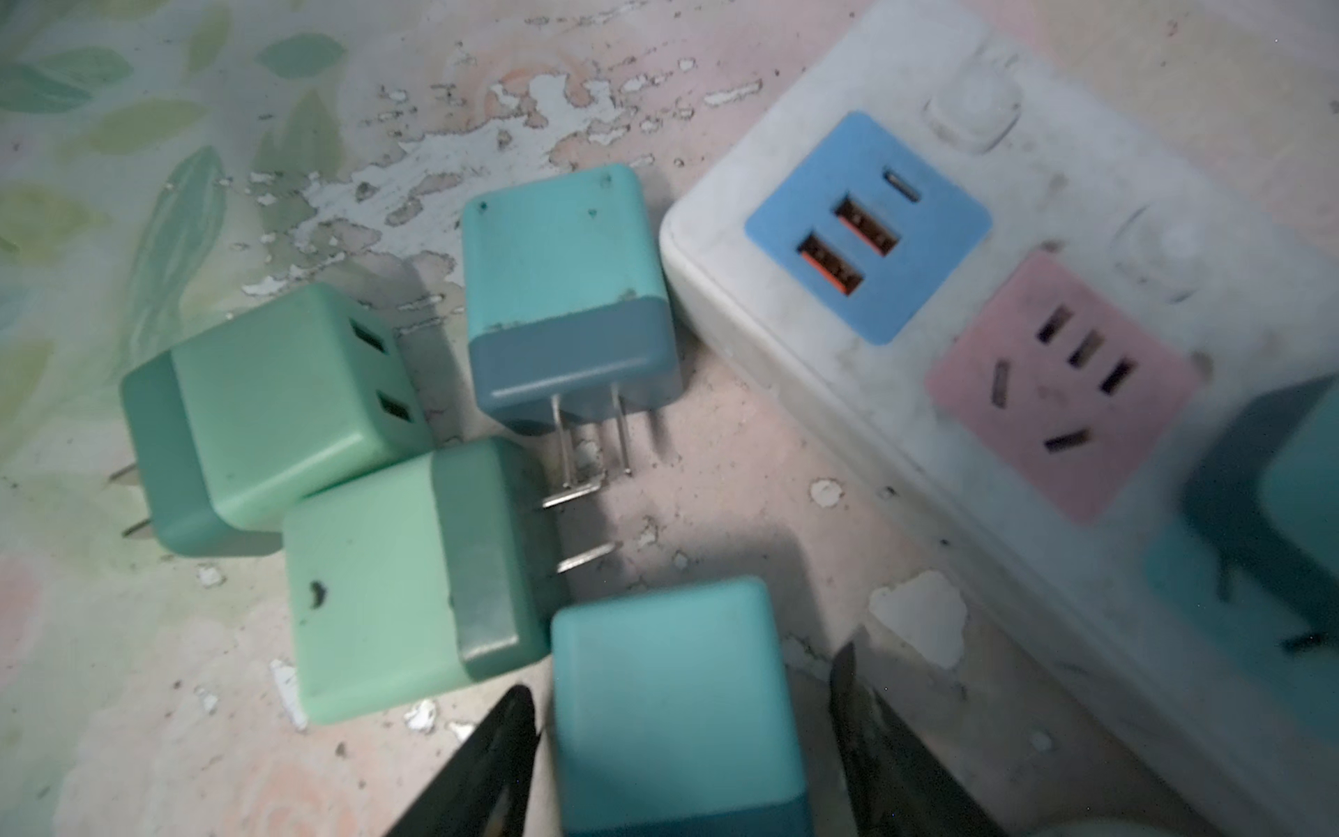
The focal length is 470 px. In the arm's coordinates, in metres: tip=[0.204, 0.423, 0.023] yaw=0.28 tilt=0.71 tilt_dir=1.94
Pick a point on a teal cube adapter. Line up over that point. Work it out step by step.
Teal cube adapter: at (272, 408)
Spot straight below the gripper: (675, 707)
Offset right in the image ≈ -0.078 m
Offset up in the image ≈ 0.055 m
Image right, in the arm's axes = (cos(yaw), sin(yaw)) = (cos(0.28), sin(0.28)) = (0.961, 0.276)
Image up, in the arm's axes = (-sin(yaw), cos(yaw)) = (-0.276, 0.961)
Move = offset right × image right + offset up × image up = -0.078 × (0.961, 0.276) + 0.055 × (-0.276, 0.961) = (-0.090, 0.031) m
New position = tip + move = (0.204, 0.423) + (-0.090, 0.031) = (0.114, 0.454) m
Distance to move = √((-0.090)² + 0.031²) = 0.095 m
Lined up before moving (within 0.02 m)? 0.095 ≥ 0.02, so no
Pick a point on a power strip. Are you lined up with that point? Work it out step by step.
Power strip: at (1151, 306)
Spot straight below the gripper: (675, 707)
Offset right in the image ≈ 0.086 m
Offset up in the image ≈ 0.067 m
Image right, in the arm's axes = (cos(yaw), sin(yaw)) = (cos(0.28), sin(0.28)) = (0.961, 0.276)
Image up, in the arm's axes = (-sin(yaw), cos(yaw)) = (-0.276, 0.961)
Move = offset right × image right + offset up × image up = 0.086 × (0.961, 0.276) + 0.067 × (-0.276, 0.961) = (0.064, 0.088) m
New position = tip + move = (0.204, 0.423) + (0.064, 0.088) = (0.268, 0.511) m
Distance to move = √(0.064² + 0.088²) = 0.109 m
Lined up (within 0.02 m)? 0.109 ≥ 0.02, so no
